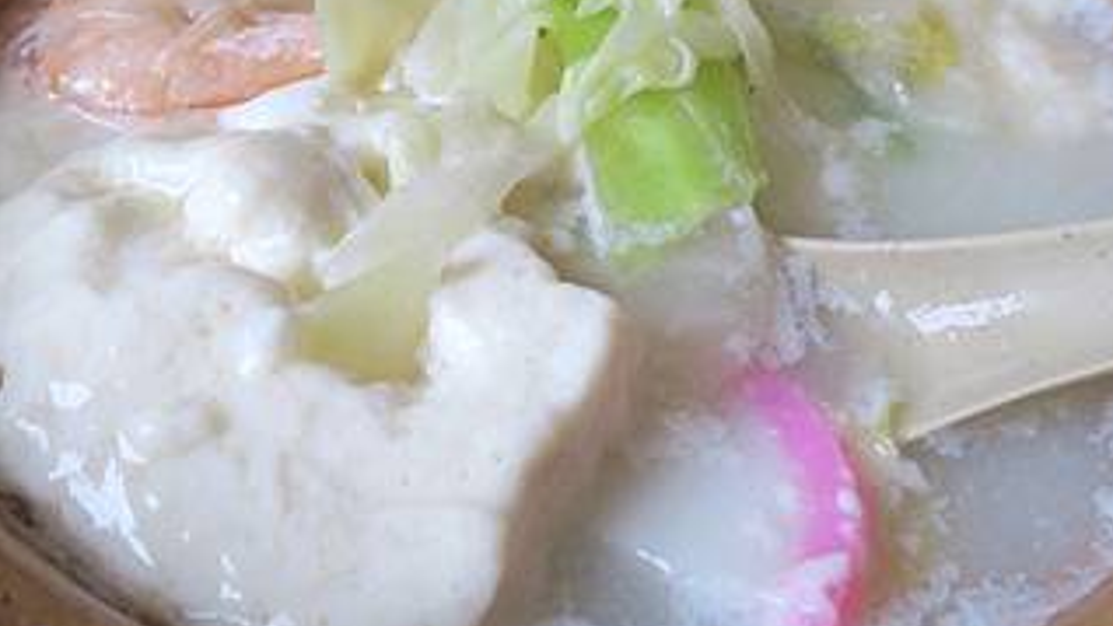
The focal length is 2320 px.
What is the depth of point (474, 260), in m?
0.225
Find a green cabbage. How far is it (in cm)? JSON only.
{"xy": [547, 57], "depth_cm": 25.2}
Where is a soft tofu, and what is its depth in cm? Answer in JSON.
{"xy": [267, 424], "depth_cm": 21.1}
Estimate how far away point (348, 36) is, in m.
0.252
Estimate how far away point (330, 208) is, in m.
0.229
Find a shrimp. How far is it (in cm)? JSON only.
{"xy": [173, 26], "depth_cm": 26.0}
